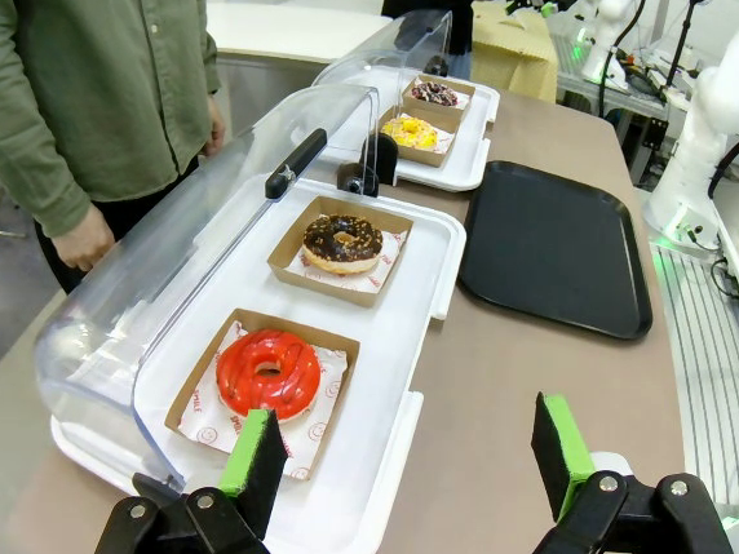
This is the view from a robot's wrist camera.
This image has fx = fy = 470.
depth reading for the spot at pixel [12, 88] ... 38.1 cm
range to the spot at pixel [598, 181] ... 83.9 cm
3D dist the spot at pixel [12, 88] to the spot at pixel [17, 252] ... 164.5 cm
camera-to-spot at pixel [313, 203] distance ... 63.2 cm
